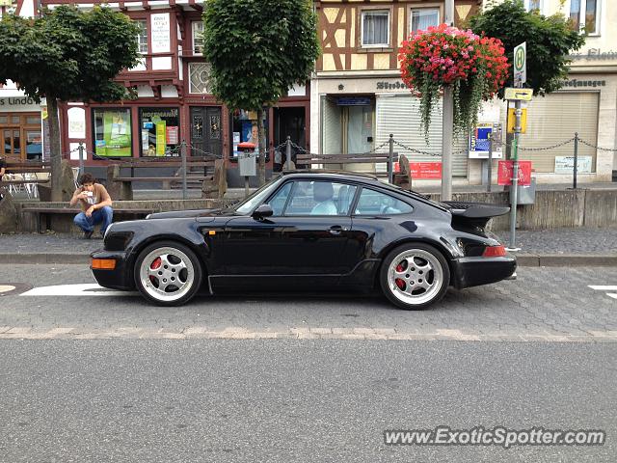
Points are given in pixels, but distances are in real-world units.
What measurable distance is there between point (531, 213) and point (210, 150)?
14.0 meters

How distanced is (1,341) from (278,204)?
2.91 m

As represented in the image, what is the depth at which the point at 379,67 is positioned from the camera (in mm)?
20797

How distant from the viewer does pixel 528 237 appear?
10.8 m

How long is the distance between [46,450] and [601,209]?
1125 centimetres

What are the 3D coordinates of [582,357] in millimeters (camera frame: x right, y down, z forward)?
(2184, 1002, 4824)

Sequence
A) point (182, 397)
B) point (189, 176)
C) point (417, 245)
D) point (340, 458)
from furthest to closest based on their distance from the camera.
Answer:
point (189, 176)
point (417, 245)
point (182, 397)
point (340, 458)

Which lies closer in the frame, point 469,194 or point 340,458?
point 340,458

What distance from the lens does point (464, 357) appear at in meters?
4.82

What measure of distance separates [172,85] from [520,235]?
15102 millimetres

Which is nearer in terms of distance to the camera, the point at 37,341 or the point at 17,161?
the point at 37,341

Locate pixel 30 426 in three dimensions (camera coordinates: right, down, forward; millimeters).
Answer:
(-1624, 1140, 3539)

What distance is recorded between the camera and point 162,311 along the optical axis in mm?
6273

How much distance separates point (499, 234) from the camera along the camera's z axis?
36.2 feet

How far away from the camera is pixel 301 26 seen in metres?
11.3

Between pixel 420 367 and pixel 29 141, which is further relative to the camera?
pixel 29 141

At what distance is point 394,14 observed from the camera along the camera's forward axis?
20609mm

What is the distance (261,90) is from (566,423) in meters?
8.96

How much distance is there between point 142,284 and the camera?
6.38 metres

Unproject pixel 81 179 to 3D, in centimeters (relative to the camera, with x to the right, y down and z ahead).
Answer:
(-385, -88, 1028)

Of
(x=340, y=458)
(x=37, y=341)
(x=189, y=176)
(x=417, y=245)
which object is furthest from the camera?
(x=189, y=176)

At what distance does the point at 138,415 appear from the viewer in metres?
3.72

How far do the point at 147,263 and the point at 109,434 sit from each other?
3076mm
